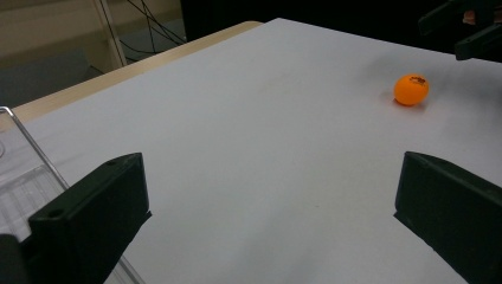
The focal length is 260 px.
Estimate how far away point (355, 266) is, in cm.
19.5
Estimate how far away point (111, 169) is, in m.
0.075
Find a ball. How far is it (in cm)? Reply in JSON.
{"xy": [411, 89], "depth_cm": 34.4}
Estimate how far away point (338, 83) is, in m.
0.418
